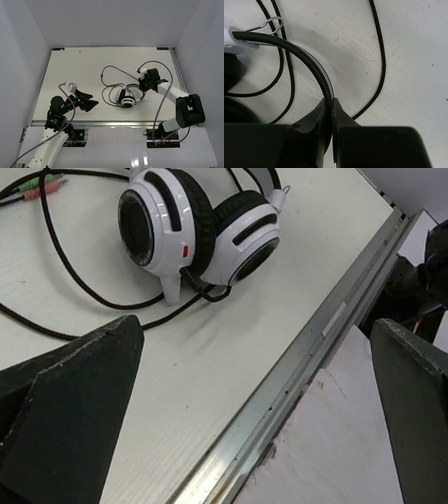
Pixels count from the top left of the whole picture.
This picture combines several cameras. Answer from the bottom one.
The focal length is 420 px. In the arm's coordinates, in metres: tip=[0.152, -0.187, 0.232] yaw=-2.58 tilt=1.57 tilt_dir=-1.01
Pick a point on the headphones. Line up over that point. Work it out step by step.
Headphones: pixel (165, 227)
Spot straight below the gripper: (92, 468)
Error right in the picture ≈ -0.009 m (measured parallel to the ground, though from here the point appears right of the landing spot)
Error up in the picture ≈ 0.156 m
Picture right, in the arm's axes = (cos(yaw), sin(yaw)) = (cos(-2.58), sin(-2.58)) = (-0.846, -0.533)
Picture up, in the arm's axes = (-sin(yaw), cos(yaw)) = (0.533, -0.846)
Move = error right · picture right + error up · picture up = -0.009 · (-0.846, -0.533) + 0.156 · (0.533, -0.846) = (0.091, -0.127) m
Goal = tip + move = (0.152, -0.187) + (0.091, -0.127) = (0.243, -0.314) m
Length of the move = √(0.091² + (-0.127)²) = 0.156 m
Already lined up (within 0.02 m)? 0.156 ≥ 0.02, so no
